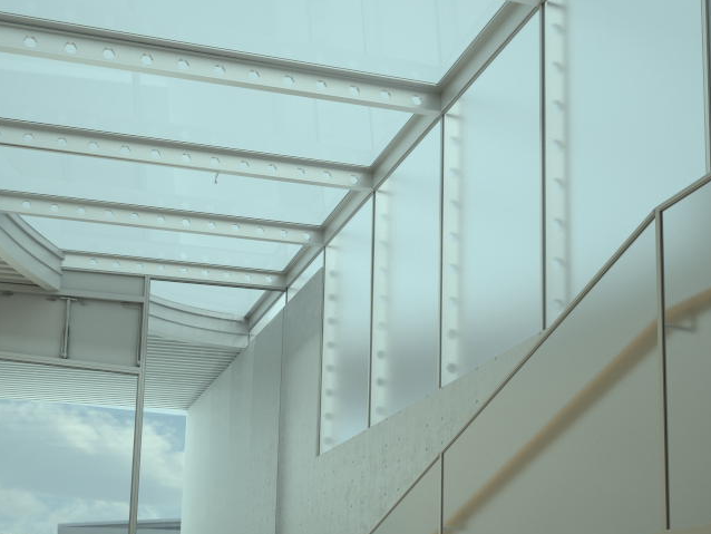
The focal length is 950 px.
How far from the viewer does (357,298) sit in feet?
35.1

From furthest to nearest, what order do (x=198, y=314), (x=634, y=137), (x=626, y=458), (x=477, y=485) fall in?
1. (x=198, y=314)
2. (x=634, y=137)
3. (x=477, y=485)
4. (x=626, y=458)

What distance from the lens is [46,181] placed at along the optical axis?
35.3ft

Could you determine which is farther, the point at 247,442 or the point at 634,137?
the point at 247,442

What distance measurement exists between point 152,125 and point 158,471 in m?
4.70

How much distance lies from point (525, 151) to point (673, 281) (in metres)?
4.66

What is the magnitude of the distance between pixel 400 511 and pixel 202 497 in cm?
816

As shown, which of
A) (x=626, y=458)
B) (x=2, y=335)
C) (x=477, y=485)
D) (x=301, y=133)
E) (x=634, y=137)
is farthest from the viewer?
(x=2, y=335)

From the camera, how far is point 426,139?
948cm

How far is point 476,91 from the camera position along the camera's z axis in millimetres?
8555

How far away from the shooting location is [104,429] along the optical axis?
1211cm

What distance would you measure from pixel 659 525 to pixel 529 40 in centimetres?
558

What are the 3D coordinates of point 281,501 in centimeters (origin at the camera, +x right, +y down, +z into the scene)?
(-99, 307, 1233)

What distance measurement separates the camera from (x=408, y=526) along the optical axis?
4461 millimetres

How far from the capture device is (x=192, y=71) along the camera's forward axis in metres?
8.44

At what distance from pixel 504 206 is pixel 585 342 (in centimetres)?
442

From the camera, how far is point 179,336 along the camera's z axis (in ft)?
42.4

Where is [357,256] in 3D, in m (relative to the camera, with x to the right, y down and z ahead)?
(0.02, -0.09, 10.92)

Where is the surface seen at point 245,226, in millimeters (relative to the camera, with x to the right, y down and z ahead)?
(-1331, -451, 11909)

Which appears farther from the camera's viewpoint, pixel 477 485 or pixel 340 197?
pixel 340 197

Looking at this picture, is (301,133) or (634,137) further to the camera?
(301,133)

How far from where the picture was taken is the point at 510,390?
12.3ft

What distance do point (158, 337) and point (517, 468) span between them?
979 cm
